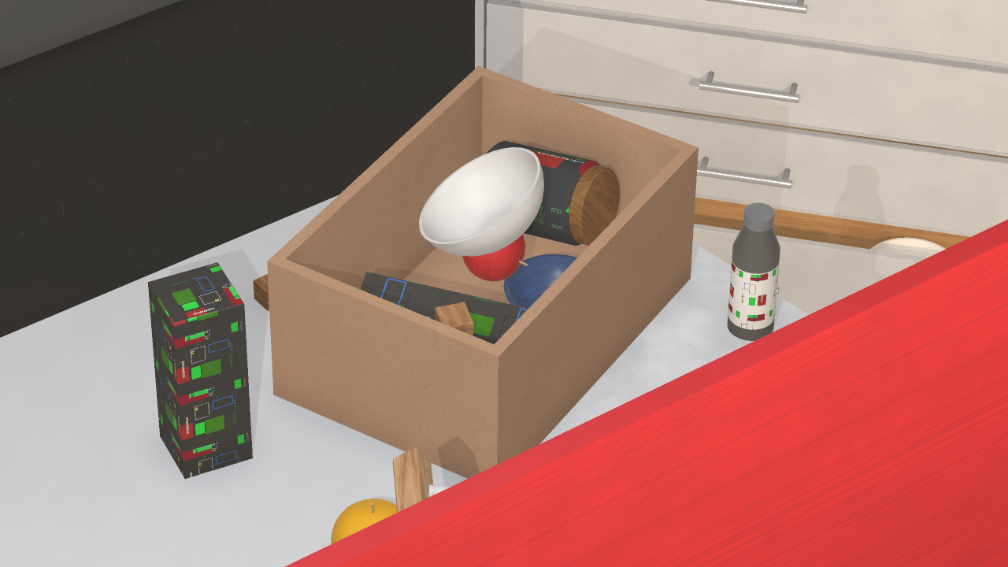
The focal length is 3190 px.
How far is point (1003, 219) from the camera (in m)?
4.267
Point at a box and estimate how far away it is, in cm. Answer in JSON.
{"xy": [201, 369], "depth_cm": 298.6}
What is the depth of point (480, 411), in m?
3.001
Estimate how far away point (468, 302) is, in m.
3.104
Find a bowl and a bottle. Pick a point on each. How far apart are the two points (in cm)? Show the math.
Bowl: pixel (484, 203), depth ≈ 322.2 cm
Bottle: pixel (754, 275), depth ≈ 317.3 cm
Gap in the image plane ≈ 27.8 cm
Depth gap = 322.2 − 317.3 = 4.9 cm
Distance = √(gap in the image plane² + depth gap²) = √(27.8² + 4.9²) = 28.2 cm
